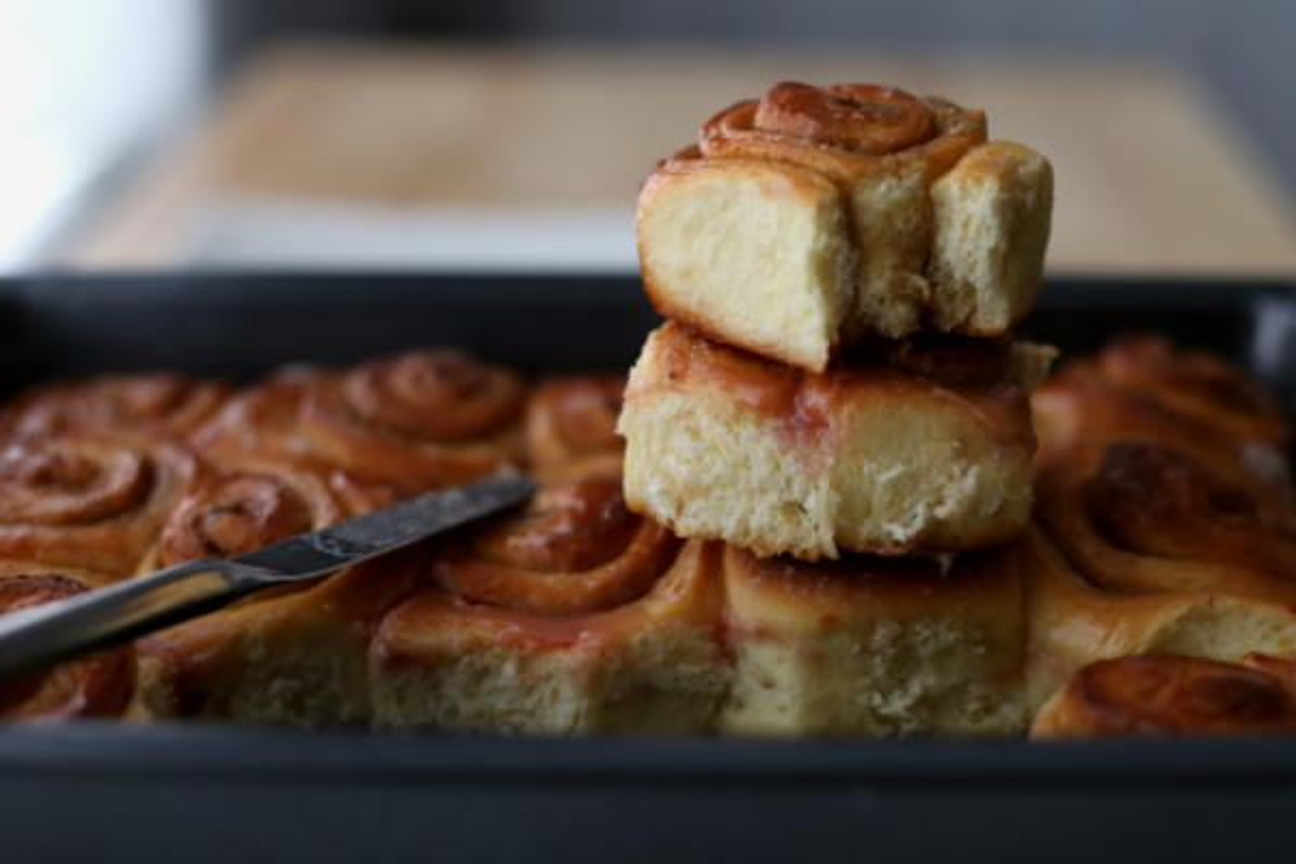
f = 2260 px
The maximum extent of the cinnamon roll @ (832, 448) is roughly 2.9 in.
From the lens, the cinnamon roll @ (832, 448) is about 15.9 in away.
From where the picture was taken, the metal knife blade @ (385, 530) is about 17.4 in away.
